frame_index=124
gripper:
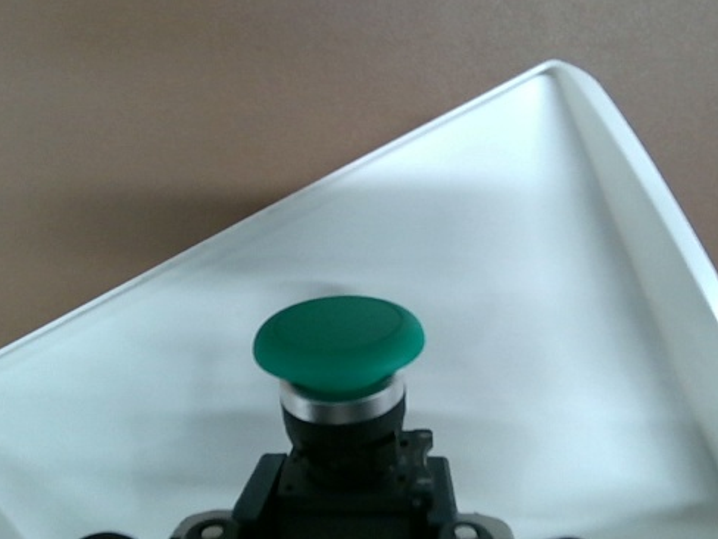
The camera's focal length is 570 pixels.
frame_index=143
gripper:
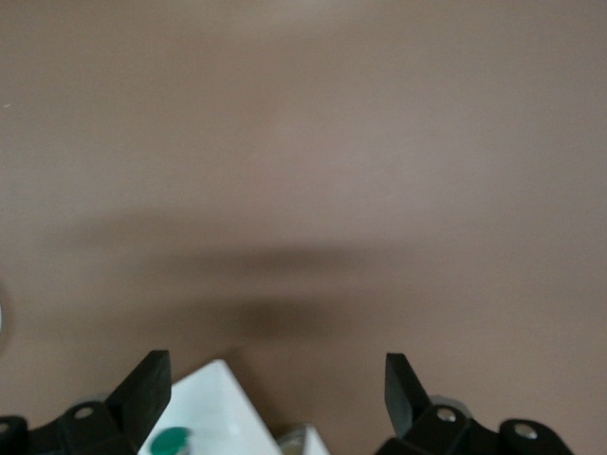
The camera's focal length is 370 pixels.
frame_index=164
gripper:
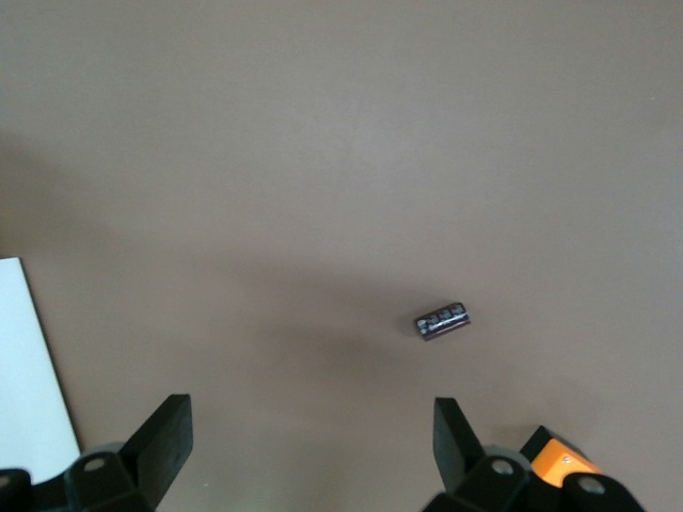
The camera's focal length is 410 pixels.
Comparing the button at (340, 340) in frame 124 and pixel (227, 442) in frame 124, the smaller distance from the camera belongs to the button at (340, 340) in frame 124.
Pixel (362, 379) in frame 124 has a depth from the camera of 13.2 cm.
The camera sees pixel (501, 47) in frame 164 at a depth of 48.4 cm.
